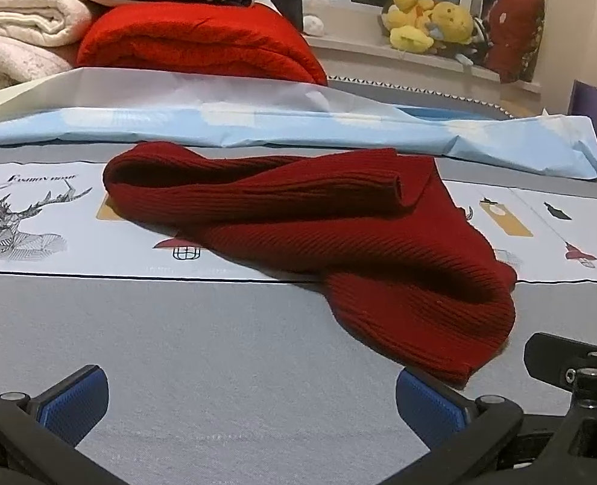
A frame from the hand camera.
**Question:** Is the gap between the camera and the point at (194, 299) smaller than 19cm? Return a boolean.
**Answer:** False

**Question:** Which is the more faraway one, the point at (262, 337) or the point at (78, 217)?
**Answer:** The point at (78, 217) is deeper.

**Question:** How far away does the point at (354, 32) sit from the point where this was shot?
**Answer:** Around 163.3cm.

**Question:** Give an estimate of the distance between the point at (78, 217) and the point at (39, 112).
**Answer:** Roughly 43.3cm in a straight line.

